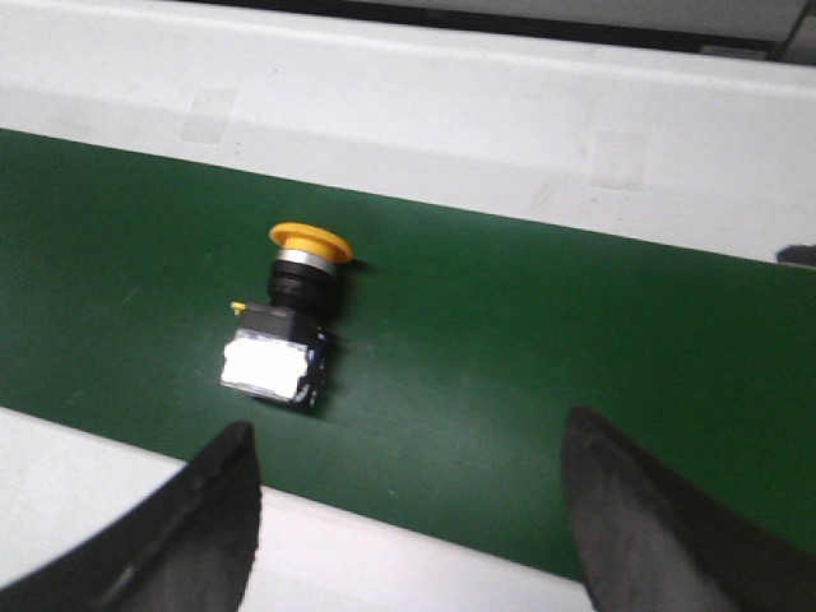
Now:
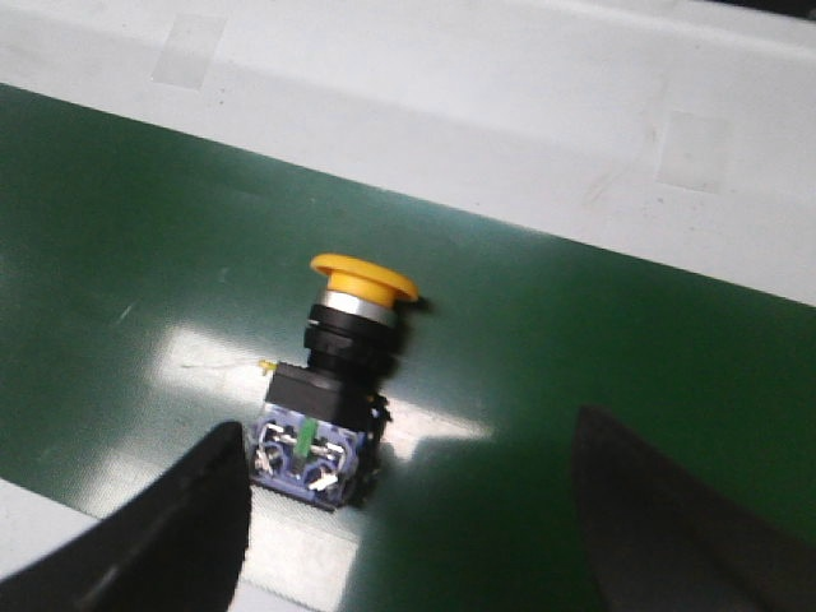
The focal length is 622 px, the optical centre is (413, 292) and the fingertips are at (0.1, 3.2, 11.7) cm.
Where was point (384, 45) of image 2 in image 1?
[366, 99]
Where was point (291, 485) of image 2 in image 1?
[256, 387]
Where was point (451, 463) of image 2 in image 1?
[382, 376]
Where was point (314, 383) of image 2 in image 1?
[274, 313]
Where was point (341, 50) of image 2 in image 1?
[331, 106]
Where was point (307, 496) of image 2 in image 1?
[268, 394]
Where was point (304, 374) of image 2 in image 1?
[266, 308]
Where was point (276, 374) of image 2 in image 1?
[245, 310]
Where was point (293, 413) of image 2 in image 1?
[258, 336]
